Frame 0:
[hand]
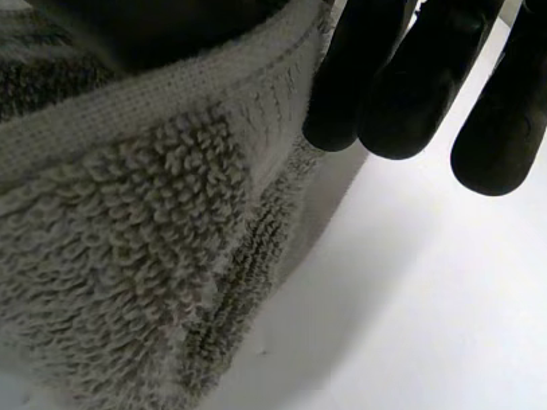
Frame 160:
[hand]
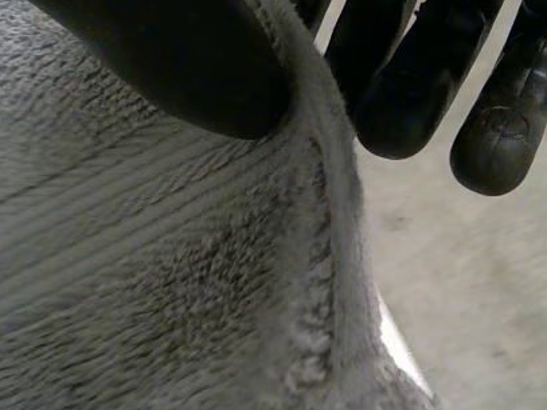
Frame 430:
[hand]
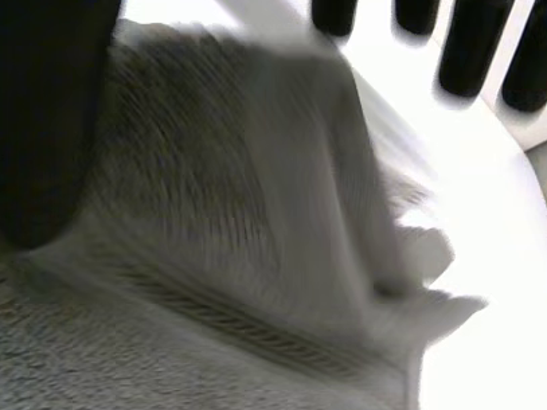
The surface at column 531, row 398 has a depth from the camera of 16 inches.
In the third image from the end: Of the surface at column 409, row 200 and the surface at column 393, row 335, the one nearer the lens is the surface at column 393, row 335.
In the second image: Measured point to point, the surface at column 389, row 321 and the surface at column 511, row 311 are 6 inches apart.
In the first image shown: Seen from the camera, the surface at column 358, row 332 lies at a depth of 9 inches.
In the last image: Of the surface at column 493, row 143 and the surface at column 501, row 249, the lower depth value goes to the surface at column 501, row 249.
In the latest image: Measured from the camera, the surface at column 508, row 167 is 27 inches away.
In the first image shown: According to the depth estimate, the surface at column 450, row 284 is 11 inches from the camera.
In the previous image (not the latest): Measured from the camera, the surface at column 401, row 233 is 27 inches away.
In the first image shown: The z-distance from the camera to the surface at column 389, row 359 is 9 inches.
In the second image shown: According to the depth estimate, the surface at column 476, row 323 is 25 inches from the camera.
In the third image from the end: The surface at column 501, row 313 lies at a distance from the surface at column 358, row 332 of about 4 inches.
